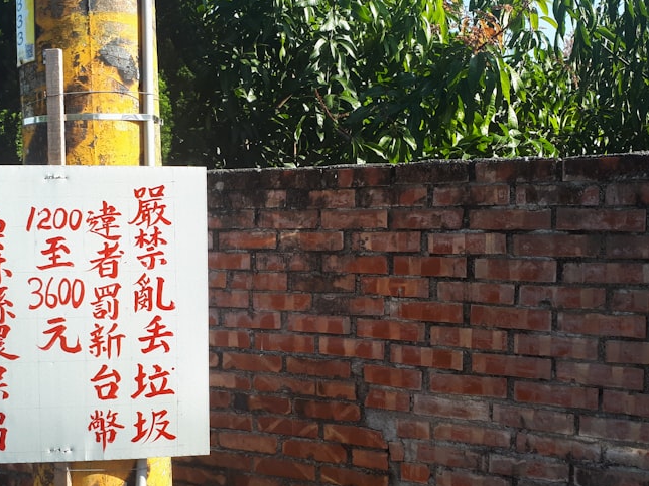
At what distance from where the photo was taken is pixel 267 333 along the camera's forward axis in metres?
2.83

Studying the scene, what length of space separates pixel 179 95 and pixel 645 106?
7.34ft

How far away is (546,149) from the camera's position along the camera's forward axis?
410 cm

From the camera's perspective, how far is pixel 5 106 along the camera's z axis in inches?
159

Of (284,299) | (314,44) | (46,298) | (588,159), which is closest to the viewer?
(46,298)

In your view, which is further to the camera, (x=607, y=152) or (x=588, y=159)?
(x=607, y=152)

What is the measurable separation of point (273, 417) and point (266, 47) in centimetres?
198

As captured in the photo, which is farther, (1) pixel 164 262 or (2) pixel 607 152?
(2) pixel 607 152

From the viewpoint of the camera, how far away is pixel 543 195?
93.8 inches

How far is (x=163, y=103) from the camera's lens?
12.5ft

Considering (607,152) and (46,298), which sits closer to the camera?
(46,298)

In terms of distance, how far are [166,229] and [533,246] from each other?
1.11 metres

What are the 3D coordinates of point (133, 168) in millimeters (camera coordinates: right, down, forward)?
(-457, -178, 1870)

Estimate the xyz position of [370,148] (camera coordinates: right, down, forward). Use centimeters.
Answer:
(22, -45, 385)

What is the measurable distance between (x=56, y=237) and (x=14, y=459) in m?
0.55

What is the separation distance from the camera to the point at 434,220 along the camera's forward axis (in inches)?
100

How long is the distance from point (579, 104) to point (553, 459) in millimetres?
2487

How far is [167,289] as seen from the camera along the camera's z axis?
6.30 ft

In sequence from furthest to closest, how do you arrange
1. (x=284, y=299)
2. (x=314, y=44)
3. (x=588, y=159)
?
1. (x=314, y=44)
2. (x=284, y=299)
3. (x=588, y=159)

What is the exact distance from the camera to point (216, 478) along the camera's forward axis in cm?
295

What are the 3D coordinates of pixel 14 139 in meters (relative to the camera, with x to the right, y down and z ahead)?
(-1.56, -0.52, 3.90)

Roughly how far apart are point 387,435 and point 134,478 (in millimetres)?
1005

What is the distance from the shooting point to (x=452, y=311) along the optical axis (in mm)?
2522
